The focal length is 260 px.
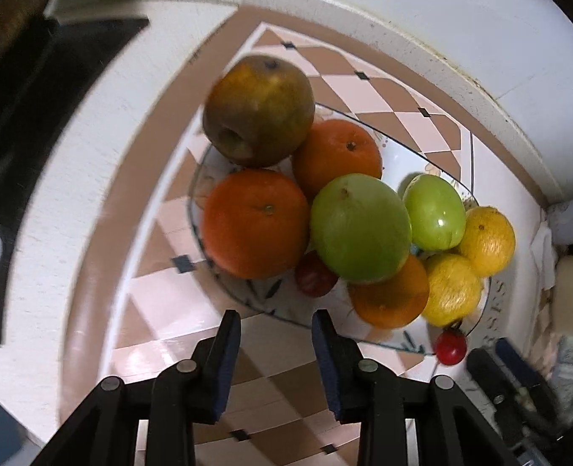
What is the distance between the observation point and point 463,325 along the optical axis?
187 millimetres

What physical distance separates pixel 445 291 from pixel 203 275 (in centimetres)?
17.2

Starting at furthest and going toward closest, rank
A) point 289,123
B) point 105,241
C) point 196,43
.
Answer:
1. point 196,43
2. point 105,241
3. point 289,123

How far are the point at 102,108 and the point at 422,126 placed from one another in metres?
0.323

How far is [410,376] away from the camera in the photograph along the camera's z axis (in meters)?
0.194

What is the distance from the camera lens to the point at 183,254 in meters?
0.173

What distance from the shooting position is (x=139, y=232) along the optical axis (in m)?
0.168

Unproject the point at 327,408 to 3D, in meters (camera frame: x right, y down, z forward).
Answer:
(0.035, 0.143, 0.176)

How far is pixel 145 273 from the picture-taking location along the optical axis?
0.542ft

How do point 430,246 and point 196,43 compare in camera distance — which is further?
point 196,43

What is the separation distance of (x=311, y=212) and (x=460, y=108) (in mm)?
305

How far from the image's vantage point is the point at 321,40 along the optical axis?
231 mm

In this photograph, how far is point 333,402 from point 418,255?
0.164 metres

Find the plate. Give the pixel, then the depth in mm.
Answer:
[416, 333], 182 mm

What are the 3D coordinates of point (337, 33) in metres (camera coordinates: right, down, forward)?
(0.064, -0.238, 0.236)

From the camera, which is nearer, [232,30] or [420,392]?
[420,392]

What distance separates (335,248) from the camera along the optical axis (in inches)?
4.66

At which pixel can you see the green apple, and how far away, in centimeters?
(361, 228), 11.2 centimeters

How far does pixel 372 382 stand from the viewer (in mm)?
67

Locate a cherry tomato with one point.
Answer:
(315, 277)
